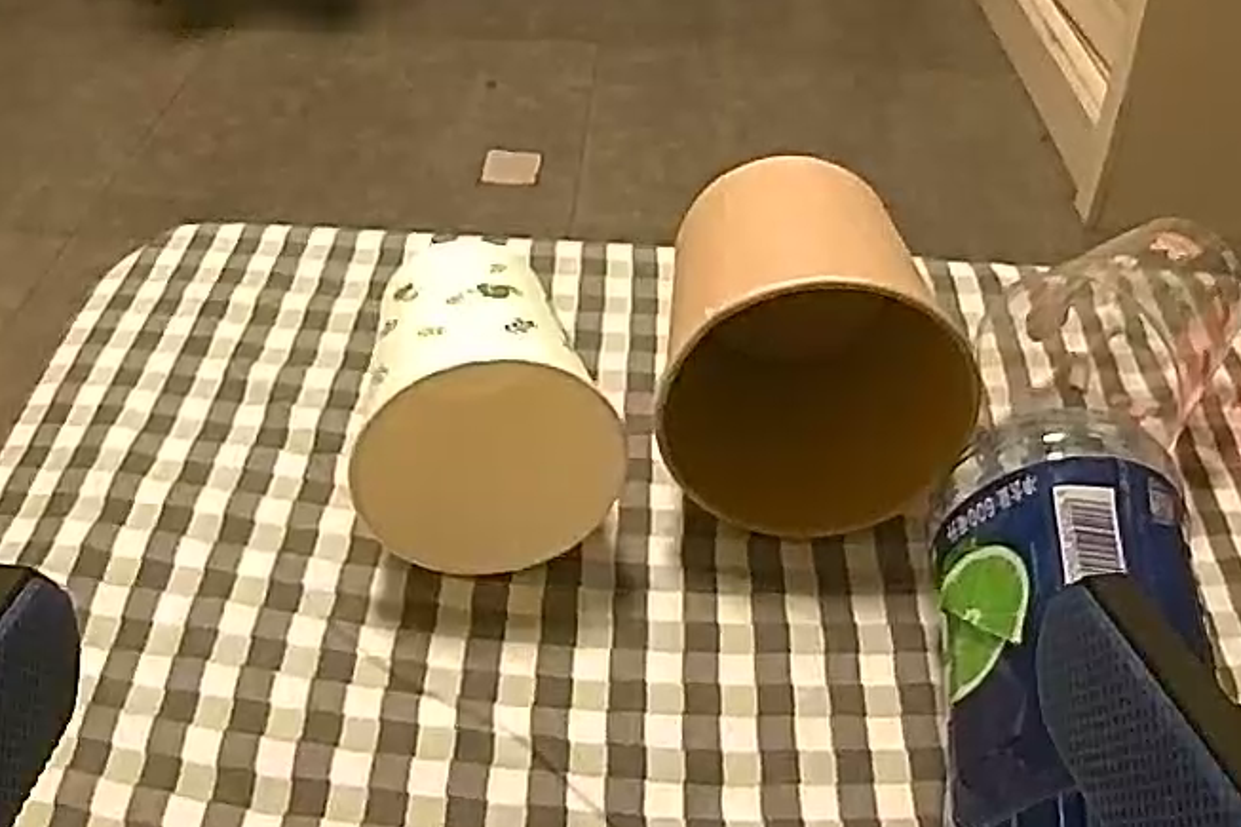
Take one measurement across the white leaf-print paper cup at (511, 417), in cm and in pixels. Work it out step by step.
True size ≈ 6.9 cm
Endpoints: (361, 380), (623, 445)
Size in pixels = √((623 - 361)² + (445 - 380)²) = 270 px
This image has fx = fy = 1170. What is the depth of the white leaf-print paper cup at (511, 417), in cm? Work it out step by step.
Depth = focal length · true size / size in pixels = 1170 · 6.9 / 270 = 29.9 cm
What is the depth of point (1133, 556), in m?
0.235
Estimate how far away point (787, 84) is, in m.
1.709
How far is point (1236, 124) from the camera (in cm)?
127.7
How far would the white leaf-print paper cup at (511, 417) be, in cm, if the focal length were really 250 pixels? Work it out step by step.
Depth = focal length · true size / size in pixels = 250 · 6.9 / 270 = 6.4 cm
